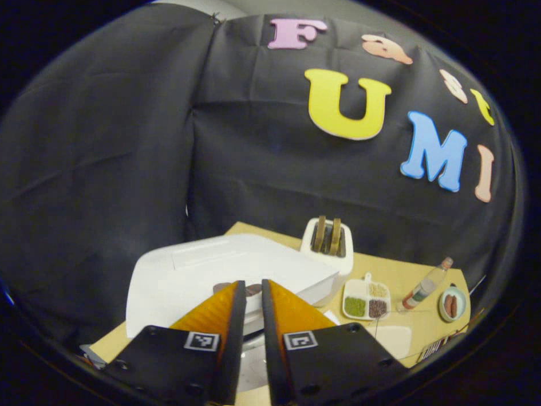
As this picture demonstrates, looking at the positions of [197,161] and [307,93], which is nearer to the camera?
[307,93]

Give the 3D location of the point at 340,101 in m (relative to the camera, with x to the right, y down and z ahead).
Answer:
(0.282, -0.442, 0.568)

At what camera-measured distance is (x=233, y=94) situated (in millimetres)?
642

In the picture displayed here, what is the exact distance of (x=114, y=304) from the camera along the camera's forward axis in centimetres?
53.9

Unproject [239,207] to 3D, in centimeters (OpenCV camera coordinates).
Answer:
(-14.7, 2.4, 84.1)

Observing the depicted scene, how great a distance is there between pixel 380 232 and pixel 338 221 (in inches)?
17.04

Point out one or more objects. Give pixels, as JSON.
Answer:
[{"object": "rice cooker", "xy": [204, 271]}]

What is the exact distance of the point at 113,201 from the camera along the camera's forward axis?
0.519 metres

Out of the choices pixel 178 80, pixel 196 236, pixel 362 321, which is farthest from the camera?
pixel 196 236

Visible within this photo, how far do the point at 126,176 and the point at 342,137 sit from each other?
857 millimetres

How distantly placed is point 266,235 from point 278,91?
0.682 m

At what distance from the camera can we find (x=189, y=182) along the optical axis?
0.852 meters

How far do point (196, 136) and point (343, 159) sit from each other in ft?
2.159

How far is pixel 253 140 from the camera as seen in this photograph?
2.320 ft

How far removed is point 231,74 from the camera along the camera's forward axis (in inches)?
23.74

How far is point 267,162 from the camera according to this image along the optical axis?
0.731m

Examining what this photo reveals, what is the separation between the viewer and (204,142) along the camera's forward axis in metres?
0.755

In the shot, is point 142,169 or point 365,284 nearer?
point 365,284
